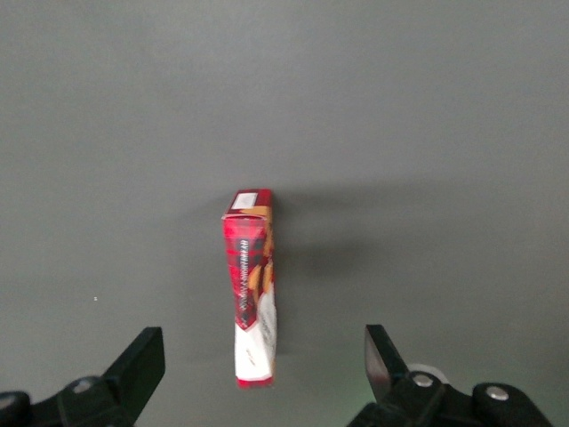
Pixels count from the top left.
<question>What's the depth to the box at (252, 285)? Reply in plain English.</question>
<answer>Along the camera's viewing axis, the box at (252, 285) is 0.350 m out.</answer>
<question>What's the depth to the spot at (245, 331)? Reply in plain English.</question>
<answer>Along the camera's viewing axis, the spot at (245, 331) is 0.368 m out.</answer>
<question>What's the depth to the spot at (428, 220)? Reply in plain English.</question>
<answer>Along the camera's viewing axis, the spot at (428, 220) is 0.447 m out.</answer>
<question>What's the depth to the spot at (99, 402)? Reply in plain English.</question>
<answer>Along the camera's viewing axis, the spot at (99, 402) is 0.095 m out.</answer>
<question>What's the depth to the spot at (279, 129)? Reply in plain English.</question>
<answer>Along the camera's viewing axis, the spot at (279, 129) is 0.405 m out.</answer>
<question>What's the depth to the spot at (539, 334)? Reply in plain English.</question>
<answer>Along the camera's viewing axis, the spot at (539, 334) is 0.513 m out.</answer>
